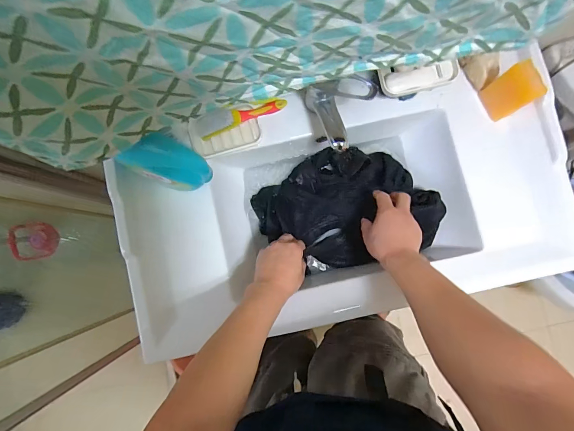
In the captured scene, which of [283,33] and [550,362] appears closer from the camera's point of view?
[283,33]

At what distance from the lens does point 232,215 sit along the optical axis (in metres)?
0.656

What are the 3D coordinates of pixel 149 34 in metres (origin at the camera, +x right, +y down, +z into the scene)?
(-0.095, -0.125, 0.222)

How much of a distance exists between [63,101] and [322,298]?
19.79 inches

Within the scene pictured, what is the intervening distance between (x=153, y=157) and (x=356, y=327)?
2.013 feet

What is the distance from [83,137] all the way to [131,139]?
4.5cm

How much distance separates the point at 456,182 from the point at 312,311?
14.67 inches

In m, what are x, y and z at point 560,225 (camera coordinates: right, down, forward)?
(0.499, 0.018, 0.607)

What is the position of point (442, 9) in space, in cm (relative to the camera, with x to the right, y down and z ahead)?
(12.0, -15.9, 25.4)

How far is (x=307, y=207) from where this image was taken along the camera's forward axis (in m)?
0.690

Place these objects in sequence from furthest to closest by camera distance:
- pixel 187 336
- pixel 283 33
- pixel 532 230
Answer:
pixel 532 230, pixel 187 336, pixel 283 33

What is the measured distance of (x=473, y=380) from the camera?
1.076 feet

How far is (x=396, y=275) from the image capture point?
49.4 centimetres

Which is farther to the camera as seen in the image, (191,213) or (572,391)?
(191,213)

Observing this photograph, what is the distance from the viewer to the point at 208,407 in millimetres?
332

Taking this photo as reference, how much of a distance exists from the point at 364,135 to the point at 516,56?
0.993 feet

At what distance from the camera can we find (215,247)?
0.611 m

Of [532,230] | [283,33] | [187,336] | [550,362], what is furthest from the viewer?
[532,230]

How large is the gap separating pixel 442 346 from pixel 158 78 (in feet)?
1.323

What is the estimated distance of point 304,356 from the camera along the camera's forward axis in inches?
25.16

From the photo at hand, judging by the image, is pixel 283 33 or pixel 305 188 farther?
pixel 305 188

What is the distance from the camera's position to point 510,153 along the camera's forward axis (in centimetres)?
63.8

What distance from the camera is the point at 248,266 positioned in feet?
2.109
